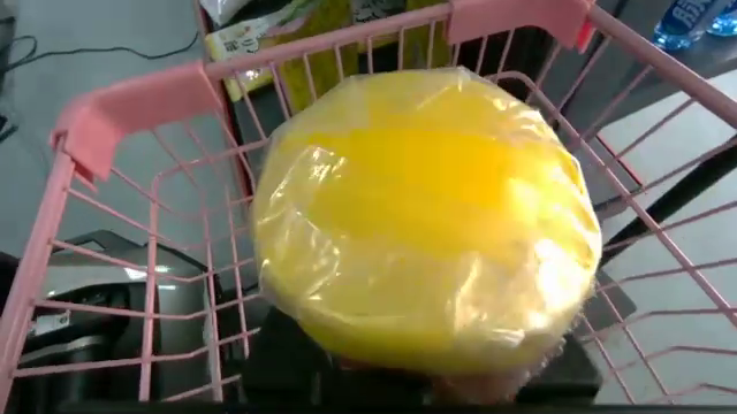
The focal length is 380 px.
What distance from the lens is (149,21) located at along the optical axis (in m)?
1.360

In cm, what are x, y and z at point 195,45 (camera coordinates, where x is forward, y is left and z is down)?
(129.0, 58.4, -57.0)

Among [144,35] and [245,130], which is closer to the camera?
[245,130]

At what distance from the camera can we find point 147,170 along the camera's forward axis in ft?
3.578

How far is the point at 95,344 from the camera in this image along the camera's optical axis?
2.123 feet

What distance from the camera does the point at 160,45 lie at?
128.7cm

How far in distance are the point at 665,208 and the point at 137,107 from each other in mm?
631

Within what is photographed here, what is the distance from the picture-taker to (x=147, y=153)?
1.115 m

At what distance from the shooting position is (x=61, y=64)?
51.38 inches

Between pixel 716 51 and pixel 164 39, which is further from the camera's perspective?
pixel 164 39

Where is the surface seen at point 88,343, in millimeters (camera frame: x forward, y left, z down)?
(649, 477, 230)

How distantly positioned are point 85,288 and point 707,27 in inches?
39.56

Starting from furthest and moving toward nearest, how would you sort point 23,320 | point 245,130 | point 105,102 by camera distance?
point 245,130 → point 105,102 → point 23,320

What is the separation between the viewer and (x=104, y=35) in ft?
4.445

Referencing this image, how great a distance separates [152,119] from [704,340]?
111.8 cm

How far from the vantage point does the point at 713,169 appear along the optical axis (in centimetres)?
42.9

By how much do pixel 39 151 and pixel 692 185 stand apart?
159.0 centimetres

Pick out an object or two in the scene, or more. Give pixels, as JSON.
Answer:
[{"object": "yellow lid", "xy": [426, 219]}]
